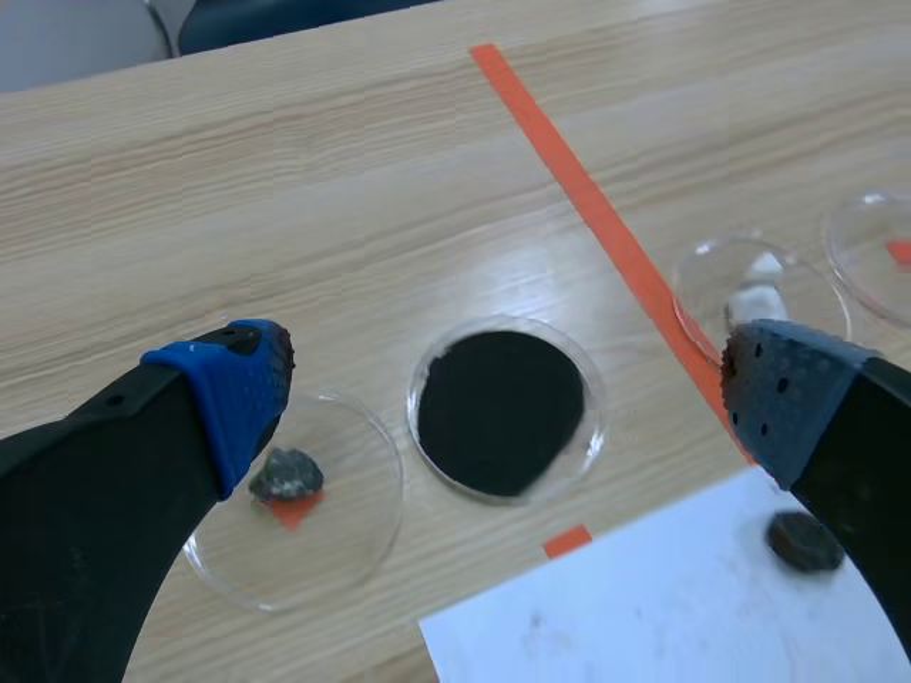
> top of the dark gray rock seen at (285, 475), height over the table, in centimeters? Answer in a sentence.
Measured up from the table, the highest point of the dark gray rock seen at (285, 475) is at 2.2 cm.
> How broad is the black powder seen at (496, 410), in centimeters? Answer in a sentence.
The physical width of the black powder seen at (496, 410) comes out to 7.2 cm.
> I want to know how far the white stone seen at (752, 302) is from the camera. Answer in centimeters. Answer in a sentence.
The white stone seen at (752, 302) sits 27.7 cm from the camera.
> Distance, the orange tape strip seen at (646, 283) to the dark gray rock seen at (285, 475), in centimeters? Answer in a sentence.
The orange tape strip seen at (646, 283) and the dark gray rock seen at (285, 475) sit about 20.6 cm from each other.
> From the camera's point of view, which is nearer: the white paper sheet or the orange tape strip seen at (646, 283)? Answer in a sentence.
Of the two, the white paper sheet and the orange tape strip seen at (646, 283), the one nearest the camera is the white paper sheet.
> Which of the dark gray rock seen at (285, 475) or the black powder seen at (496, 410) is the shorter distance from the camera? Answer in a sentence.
Comparing the dark gray rock seen at (285, 475) and the black powder seen at (496, 410), the smaller distance from the camera belongs to the dark gray rock.
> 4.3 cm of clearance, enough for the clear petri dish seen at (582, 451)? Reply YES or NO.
NO.
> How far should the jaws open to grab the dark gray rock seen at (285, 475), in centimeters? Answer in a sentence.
The dark gray rock seen at (285, 475) measures 2.7 cm across.
